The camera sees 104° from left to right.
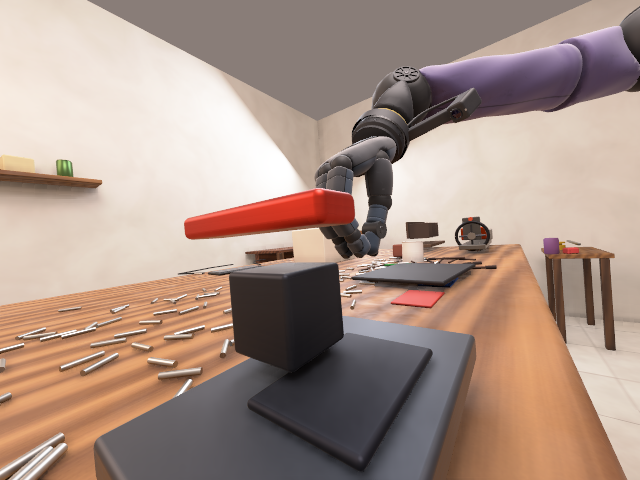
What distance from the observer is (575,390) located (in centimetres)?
16.3

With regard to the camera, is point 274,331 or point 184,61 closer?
point 274,331

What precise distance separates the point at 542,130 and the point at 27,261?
12.571ft

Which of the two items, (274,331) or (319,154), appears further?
(319,154)

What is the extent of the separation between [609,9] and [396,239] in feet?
8.08

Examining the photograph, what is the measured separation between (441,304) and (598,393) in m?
1.56

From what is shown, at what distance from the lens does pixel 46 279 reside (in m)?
1.45

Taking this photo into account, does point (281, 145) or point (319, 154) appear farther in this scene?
point (319, 154)

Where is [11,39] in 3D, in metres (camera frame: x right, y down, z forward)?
(-1.725, -1.121, 1.400)

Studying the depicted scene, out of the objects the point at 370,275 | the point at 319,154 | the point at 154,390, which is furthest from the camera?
the point at 319,154

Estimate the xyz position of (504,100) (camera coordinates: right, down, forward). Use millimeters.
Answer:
(217, -164, 294)

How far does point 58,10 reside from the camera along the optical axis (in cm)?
155.8

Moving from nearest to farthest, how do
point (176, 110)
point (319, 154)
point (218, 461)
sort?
point (218, 461) < point (176, 110) < point (319, 154)

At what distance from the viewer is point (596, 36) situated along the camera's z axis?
278 millimetres

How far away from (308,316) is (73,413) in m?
0.20

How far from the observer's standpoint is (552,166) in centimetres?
217.2

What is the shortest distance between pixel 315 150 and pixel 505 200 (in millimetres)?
2369

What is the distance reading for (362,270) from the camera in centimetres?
75.3

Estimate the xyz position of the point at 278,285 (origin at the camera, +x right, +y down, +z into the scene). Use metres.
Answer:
(-0.021, 0.023, 0.125)

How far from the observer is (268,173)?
9.362 ft

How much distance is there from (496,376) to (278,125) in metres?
3.27

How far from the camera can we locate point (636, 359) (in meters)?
1.45

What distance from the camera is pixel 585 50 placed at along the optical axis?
27.8 cm
